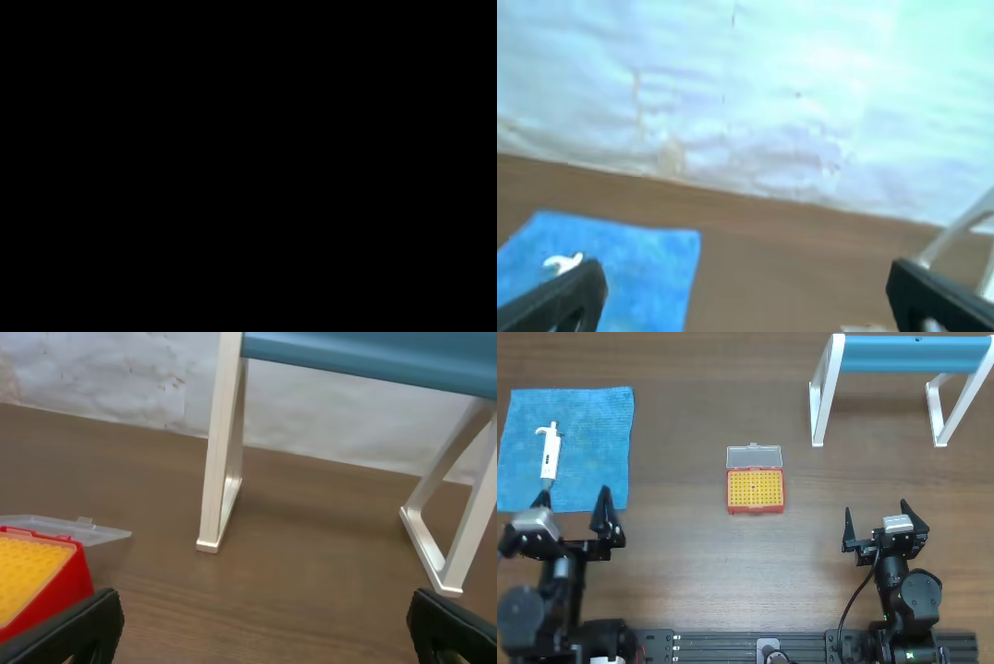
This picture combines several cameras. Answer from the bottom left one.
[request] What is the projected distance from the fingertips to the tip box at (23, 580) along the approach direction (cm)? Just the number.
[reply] 9.2
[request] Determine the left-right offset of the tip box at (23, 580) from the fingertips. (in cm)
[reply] left: 18.3
